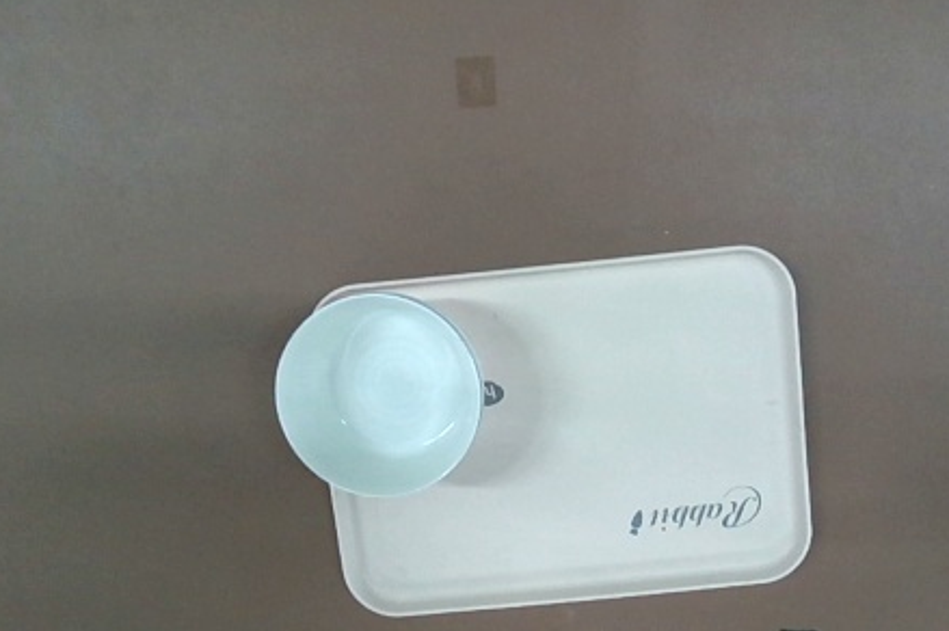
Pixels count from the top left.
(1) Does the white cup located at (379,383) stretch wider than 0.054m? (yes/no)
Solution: Yes.
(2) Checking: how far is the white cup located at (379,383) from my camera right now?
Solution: ~0.521m.
